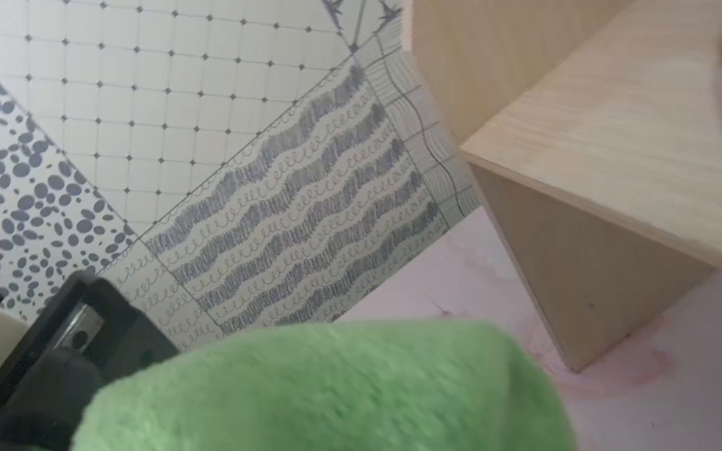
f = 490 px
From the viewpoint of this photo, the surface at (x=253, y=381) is 2.5 inches away.
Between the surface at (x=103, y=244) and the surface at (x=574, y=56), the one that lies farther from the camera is the surface at (x=103, y=244).
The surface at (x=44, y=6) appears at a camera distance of 19.1 inches.
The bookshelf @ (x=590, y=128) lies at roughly 12.7 inches from the camera.
